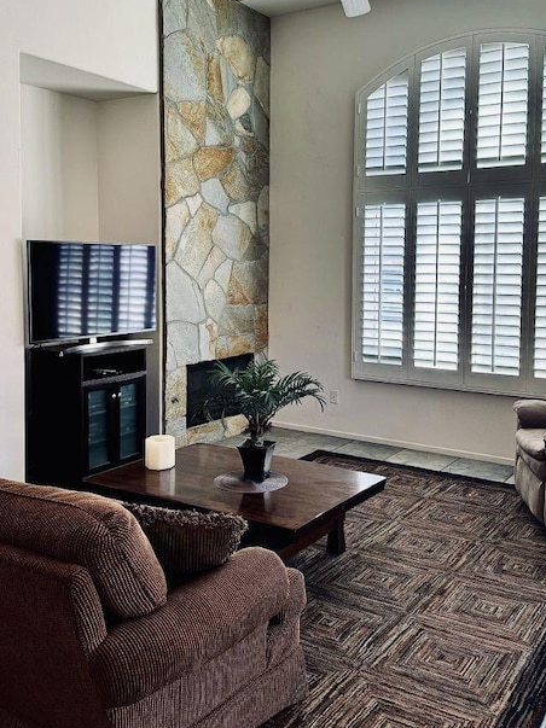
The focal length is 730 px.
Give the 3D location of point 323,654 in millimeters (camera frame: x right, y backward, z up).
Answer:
(185, -2775, -1063)

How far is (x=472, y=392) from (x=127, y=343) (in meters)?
2.47

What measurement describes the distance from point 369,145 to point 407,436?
2270mm

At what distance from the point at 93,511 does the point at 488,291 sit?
12.9 ft

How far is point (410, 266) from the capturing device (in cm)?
545

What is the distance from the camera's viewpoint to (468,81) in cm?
504

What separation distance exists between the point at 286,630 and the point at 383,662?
0.62m

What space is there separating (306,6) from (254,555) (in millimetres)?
4943

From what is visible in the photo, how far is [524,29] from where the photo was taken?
15.8ft

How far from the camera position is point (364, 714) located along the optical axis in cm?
243

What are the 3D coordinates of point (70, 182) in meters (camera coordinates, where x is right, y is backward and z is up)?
(-1.47, -5.28, 1.31)

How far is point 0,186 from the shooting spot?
4.05 meters

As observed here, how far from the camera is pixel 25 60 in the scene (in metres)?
4.26

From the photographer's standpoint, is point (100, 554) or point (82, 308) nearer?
point (100, 554)

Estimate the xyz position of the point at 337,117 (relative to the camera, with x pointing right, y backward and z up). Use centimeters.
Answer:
(52, -573, 197)

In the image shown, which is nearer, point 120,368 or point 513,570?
point 513,570

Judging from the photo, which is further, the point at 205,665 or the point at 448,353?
the point at 448,353

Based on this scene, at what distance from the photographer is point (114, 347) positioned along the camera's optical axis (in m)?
4.85

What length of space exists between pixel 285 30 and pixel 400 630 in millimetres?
4856

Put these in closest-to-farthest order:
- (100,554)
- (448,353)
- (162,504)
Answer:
(100,554) < (162,504) < (448,353)

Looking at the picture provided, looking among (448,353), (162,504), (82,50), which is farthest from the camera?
(448,353)

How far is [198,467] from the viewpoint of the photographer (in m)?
3.68

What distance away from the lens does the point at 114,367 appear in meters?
5.03
